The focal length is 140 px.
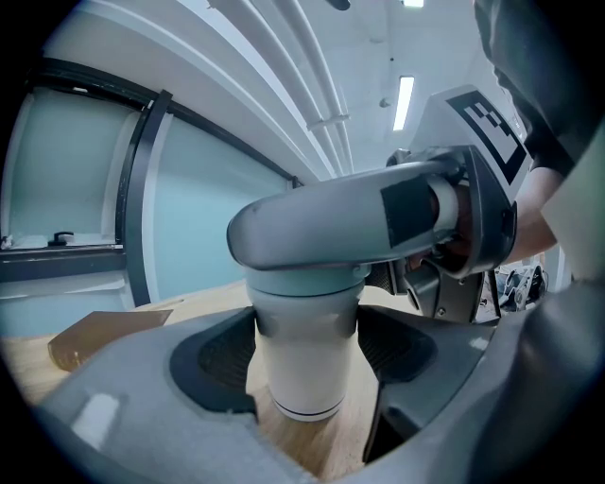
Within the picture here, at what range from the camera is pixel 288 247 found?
0.050 m

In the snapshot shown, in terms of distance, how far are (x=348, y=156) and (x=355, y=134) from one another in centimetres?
168.9

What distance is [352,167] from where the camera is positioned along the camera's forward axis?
88.44 inches

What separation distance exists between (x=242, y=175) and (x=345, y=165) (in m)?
1.783

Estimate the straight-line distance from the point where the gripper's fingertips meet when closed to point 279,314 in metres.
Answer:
0.050

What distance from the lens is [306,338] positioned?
6.9 centimetres

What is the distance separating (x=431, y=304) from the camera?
73 mm

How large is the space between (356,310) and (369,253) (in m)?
0.050

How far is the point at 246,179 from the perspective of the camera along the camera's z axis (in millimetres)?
1212

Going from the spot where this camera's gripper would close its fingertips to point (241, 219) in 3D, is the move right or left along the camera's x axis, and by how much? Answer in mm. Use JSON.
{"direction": "left", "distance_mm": 33}

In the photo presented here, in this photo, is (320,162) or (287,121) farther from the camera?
(320,162)

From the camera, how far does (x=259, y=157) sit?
1.322 meters

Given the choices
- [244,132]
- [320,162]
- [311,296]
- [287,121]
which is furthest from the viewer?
[320,162]

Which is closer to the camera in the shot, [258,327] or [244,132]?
[258,327]

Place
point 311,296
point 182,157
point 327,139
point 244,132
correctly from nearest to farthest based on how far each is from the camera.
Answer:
point 311,296
point 182,157
point 244,132
point 327,139

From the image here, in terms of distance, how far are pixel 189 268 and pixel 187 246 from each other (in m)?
0.140

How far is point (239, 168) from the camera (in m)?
1.135

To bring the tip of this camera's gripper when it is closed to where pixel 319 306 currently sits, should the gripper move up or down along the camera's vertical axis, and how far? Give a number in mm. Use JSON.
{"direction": "up", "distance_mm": 21}

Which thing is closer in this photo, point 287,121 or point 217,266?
point 217,266

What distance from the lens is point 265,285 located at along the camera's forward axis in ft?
0.220

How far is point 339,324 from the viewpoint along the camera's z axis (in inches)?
2.80

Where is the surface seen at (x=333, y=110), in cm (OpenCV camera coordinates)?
(24.5, -116.5, 100.6)

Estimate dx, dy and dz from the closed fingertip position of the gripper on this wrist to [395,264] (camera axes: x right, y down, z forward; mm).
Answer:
(80, -29, 15)

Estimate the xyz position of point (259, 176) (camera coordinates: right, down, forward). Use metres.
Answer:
(-0.487, -0.669, 1.390)

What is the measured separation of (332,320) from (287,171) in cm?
199.8

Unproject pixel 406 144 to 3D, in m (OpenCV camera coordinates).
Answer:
(2.570, -2.460, 2.805)

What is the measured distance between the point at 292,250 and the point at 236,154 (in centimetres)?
143.4
